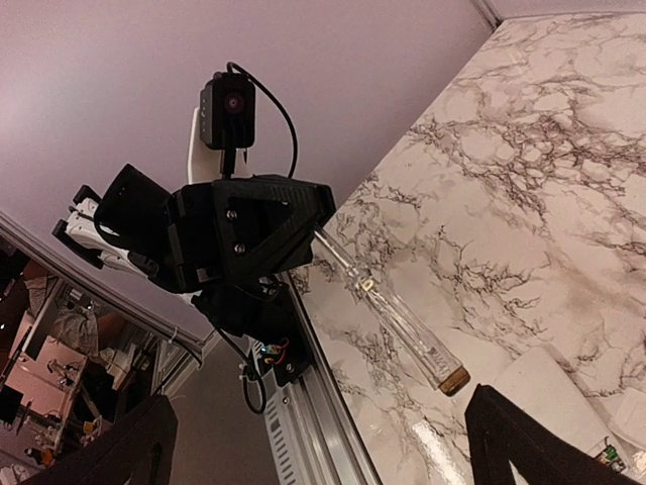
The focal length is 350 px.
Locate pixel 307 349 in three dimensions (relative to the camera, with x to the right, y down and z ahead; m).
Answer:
(-0.011, 0.151, 0.466)

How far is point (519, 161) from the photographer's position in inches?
14.43

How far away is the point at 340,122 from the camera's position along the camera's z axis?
2.134ft

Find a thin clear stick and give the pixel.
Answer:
[394,308]

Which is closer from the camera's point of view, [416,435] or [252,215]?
[252,215]

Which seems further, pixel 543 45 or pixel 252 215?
pixel 543 45

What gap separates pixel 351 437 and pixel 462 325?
0.165 m

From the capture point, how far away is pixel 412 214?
47.2 centimetres

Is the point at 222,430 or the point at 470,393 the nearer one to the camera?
the point at 470,393

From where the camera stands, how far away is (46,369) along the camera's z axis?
2888 mm

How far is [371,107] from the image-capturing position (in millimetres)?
653

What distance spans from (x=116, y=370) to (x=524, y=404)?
1.319 meters

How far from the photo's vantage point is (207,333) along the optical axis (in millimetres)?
752

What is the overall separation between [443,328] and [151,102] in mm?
588

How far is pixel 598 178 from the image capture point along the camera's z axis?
267 millimetres

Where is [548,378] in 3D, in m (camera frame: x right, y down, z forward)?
(0.175, 0.103, 0.206)

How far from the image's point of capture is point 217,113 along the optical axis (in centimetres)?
21.7

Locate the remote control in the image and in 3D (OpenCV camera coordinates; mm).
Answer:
(550, 388), at (174, 109, 200)

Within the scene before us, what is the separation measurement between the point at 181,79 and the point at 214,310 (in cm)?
41.1
